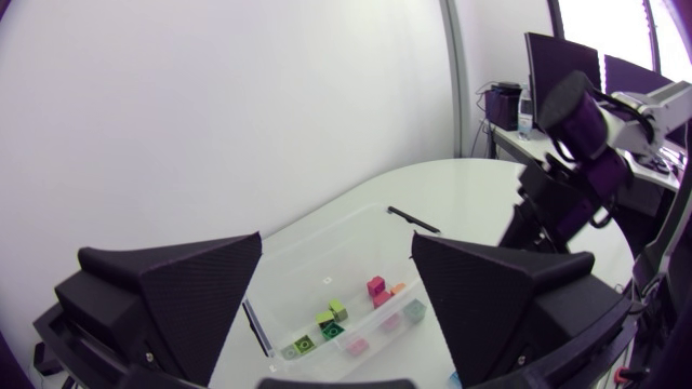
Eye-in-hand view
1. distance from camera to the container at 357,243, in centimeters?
42.9
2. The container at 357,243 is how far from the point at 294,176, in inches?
14.3
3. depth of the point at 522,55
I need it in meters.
1.226
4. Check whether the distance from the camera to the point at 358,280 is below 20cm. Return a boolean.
False
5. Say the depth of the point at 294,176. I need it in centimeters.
73.1
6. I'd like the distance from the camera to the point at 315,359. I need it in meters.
0.200
